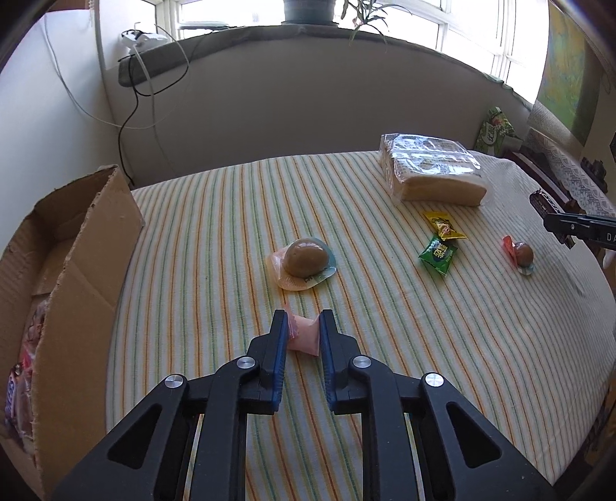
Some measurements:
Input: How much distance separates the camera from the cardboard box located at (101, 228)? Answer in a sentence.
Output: I'd estimate 4.5 inches.
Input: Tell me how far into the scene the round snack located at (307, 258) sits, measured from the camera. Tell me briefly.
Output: Estimated at 5.8 inches.
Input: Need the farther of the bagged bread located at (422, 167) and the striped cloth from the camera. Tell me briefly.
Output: The bagged bread, by depth.
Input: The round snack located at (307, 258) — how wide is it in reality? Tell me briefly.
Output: 1.0 inches
